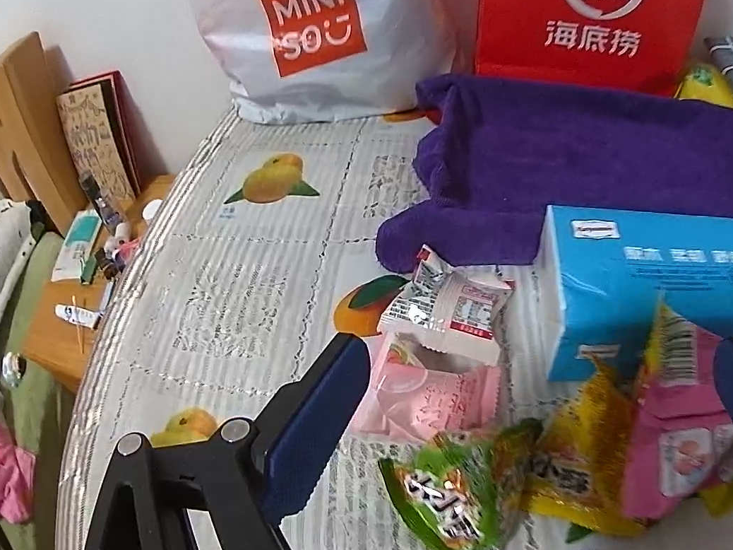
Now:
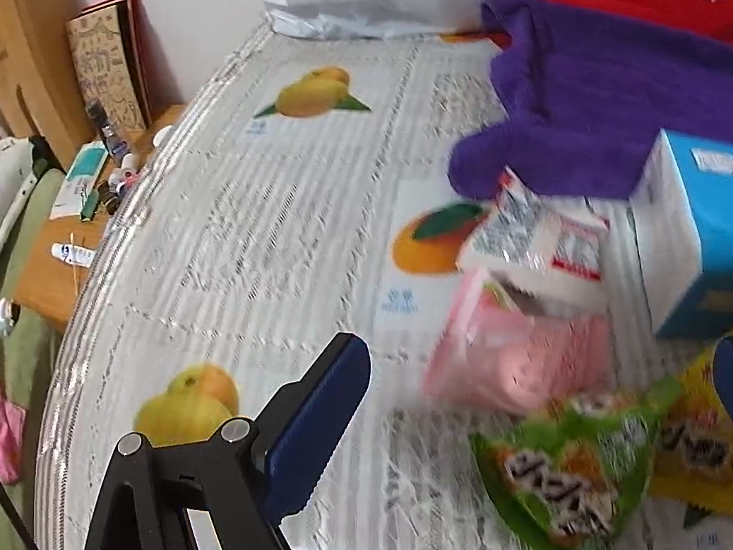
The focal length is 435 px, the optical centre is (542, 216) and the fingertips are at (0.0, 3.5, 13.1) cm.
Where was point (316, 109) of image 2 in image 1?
[275, 195]
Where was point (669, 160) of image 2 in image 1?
[550, 233]
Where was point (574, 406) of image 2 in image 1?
[449, 438]
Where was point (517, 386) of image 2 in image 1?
[420, 423]
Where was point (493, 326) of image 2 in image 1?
[397, 378]
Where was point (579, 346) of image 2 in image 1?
[470, 392]
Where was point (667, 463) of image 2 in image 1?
[543, 487]
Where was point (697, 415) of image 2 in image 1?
[561, 449]
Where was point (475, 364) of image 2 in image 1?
[387, 407]
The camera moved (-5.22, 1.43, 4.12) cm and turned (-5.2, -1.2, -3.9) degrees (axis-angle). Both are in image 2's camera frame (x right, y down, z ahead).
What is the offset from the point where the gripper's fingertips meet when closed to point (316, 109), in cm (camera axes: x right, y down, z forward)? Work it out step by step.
Same point in image 1: (275, 195)
Lens distortion: too large to triangulate
Depth ≈ 26.4 cm
Right of the camera ≈ -15.6 cm
Down from the camera ≈ -7.3 cm
From the fingertips = (right, down, depth) − fingertips = (-15.6, -7.3, 26.4) − (0.0, 3.5, 13.1) = (-15.6, -10.8, 13.3) cm
If I closed now, would that point be between the fingertips? no
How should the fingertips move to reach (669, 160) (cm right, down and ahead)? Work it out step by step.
Same point in image 1: (550, 233)
Lens distortion: small
With the camera's turn undone = (550, 233) rotated by (5.2, 1.2, 3.9) degrees = (559, 194)
Parallax in x = 559 − 669 = -110 px
Pixels from centre = 559 − 542 = 17 px
Depth = (focal length × move right − pixels from centre × move ahead) / parallax = (435 × (-5.22) − 17 × 4.12) / (-110) = (-2270.7 − 70.04) / (-110) = -2340.74 / (-110) = 21.3 cm
Right of the camera ≈ 6.4 cm
Down from the camera ≈ -2.8 cm
From the fingertips = (right, down, depth) − fingertips = (6.4, -2.8, 21.3) − (0.0, 3.5, 13.1) = (6.4, -6.3, 8.2) cm
If I closed now, would that point be between the fingertips? no
